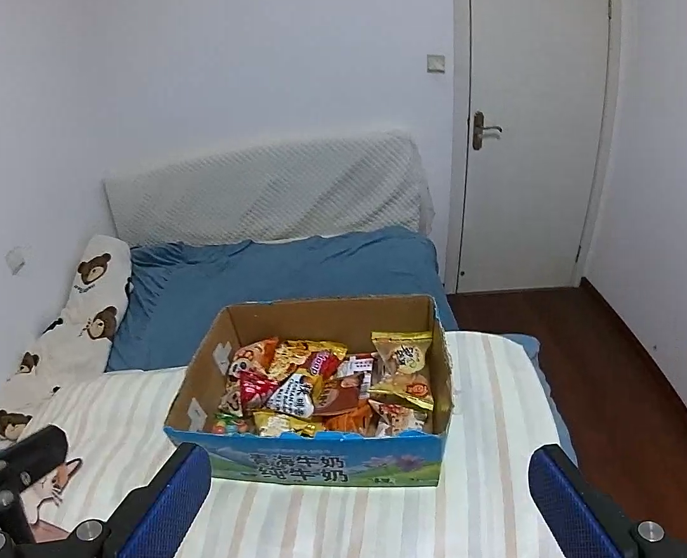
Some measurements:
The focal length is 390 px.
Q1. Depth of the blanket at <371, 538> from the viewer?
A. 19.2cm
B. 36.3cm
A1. B

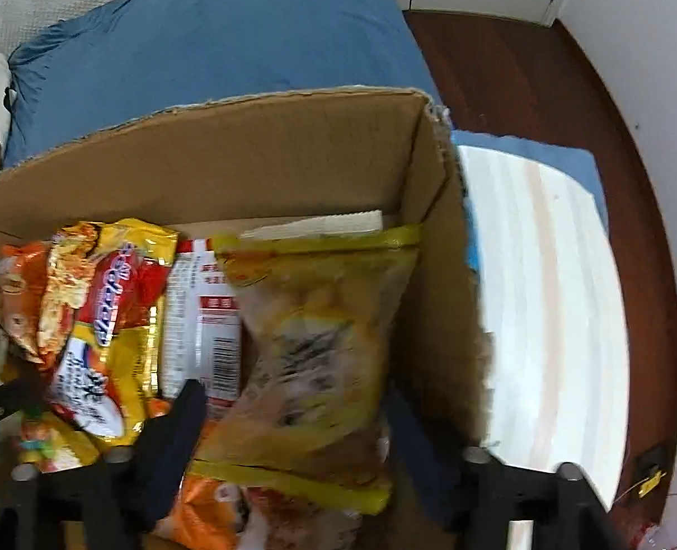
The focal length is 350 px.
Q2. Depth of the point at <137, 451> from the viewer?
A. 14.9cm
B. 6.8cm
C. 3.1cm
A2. B

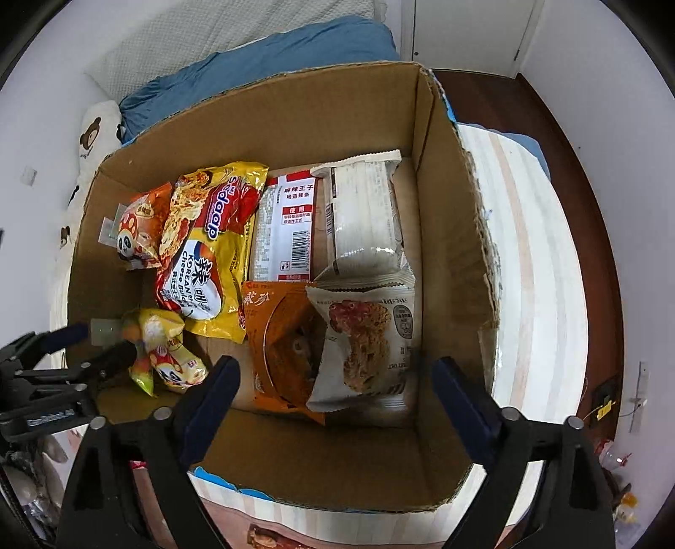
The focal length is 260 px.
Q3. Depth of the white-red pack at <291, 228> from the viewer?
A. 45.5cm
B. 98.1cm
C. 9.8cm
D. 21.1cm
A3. D

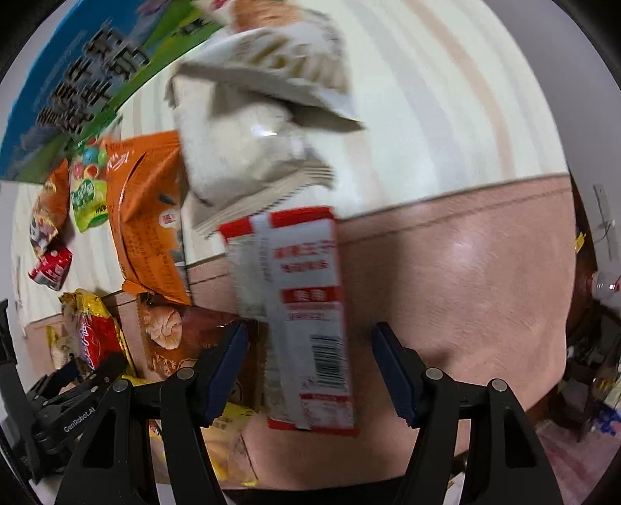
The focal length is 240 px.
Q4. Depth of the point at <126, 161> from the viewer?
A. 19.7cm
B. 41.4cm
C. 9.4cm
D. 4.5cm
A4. C

